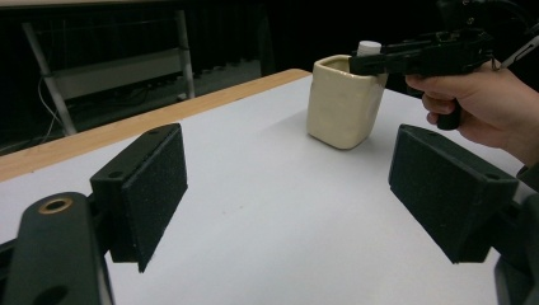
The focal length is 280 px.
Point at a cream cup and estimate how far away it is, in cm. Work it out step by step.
Position in the image: (343, 101)
Edges: (311, 93), (377, 112)
Size in the image = √((377 - 311)² + (112 - 93)²) = 69 px
Actual size ≈ 9.1 cm
Distance = focal length · actual size / size in the image = 280 · 9.1 / 69 = 36.9 cm
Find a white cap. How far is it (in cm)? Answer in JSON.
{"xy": [368, 46], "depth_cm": 33.8}
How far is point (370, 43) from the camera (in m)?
0.347
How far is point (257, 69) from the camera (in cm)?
257.0
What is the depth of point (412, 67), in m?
0.301
